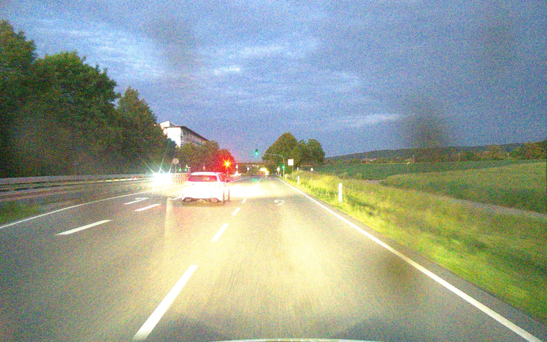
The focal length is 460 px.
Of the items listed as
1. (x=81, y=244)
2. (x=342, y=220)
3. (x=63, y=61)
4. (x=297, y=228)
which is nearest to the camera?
(x=81, y=244)

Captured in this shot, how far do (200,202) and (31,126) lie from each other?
2596cm

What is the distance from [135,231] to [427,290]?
7.66m

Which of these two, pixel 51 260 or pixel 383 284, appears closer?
pixel 383 284

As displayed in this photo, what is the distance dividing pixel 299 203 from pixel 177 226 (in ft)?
31.8

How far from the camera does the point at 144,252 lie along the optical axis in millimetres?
8598

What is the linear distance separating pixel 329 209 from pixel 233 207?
4.00 metres

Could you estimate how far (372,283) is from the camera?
640 cm

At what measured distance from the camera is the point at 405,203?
22.2 meters

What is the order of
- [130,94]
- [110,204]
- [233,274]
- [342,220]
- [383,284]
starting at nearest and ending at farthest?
[383,284] → [233,274] → [342,220] → [110,204] → [130,94]

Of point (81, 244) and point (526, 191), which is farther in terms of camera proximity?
point (526, 191)

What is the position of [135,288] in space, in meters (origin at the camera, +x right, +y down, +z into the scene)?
(-1.86, 1.49, 6.01)

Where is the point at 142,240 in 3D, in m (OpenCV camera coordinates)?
(-2.94, 1.51, 10.01)

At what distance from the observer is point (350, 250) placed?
9050 mm

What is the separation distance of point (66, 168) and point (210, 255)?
1817 inches

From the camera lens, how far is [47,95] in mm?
37562

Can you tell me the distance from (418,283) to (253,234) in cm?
546

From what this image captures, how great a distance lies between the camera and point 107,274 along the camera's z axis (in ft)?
22.0

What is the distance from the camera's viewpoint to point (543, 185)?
22.3m

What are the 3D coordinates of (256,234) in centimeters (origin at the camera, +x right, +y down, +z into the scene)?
(-51, 153, 1114)

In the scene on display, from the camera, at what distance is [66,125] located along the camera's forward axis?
44.8m

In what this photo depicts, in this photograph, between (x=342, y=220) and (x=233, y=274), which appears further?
(x=342, y=220)

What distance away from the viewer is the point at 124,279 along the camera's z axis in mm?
6402
